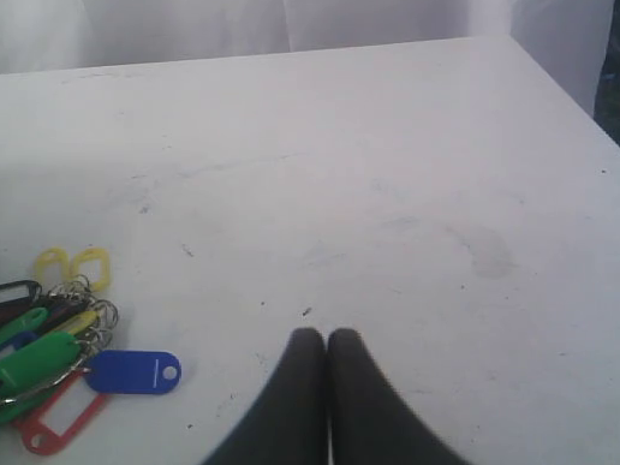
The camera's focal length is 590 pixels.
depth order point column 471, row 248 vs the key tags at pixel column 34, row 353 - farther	Point column 471, row 248
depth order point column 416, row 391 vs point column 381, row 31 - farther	Point column 381, row 31
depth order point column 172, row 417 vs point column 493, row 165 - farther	Point column 493, row 165
